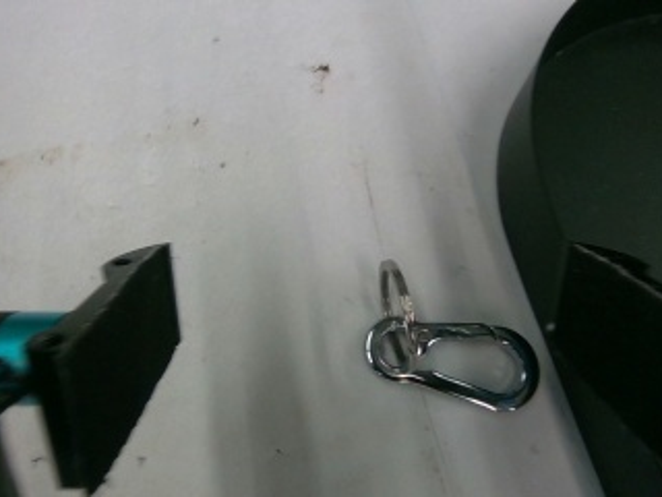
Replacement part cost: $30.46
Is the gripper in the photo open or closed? The gripper is open.
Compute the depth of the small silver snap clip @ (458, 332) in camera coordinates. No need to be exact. 13 cm
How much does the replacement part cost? The replacement part costs $30.46.
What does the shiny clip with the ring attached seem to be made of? Shiny silver metal
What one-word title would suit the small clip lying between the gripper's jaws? Carabiner
